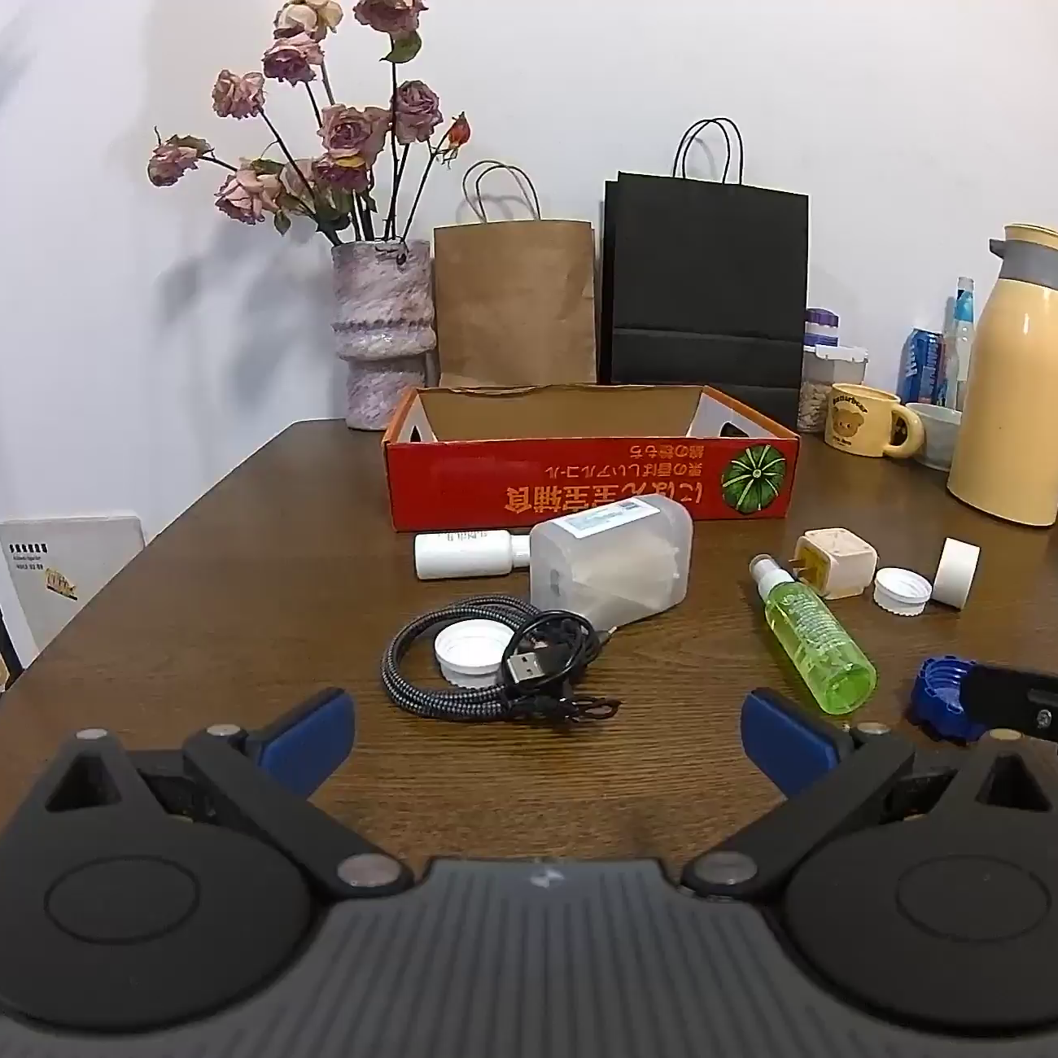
Is the flower vase to the right of the white bottle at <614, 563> or to the left of it, in the image?
left
Which horizontal direction does the white cap at <902, 592> take toward the red cardboard box at <469, 456> in this image, right or left?
left
On screen, relative to the flower vase, is the white cap at <902, 592> up or down?
down
To get the flower vase onto the white bottle, is the required image direction down or up?
down
With the gripper camera view in mind, would the white bottle be narrower than 20 cm?
Yes.
From the camera's point of view, does the red cardboard box at <469, 456> need to move closer or farther to get to the flower vase?
farther
Destination is the flower vase. Moving the white cap at <902, 592> there: closer to the camera or farther from the camera?
farther
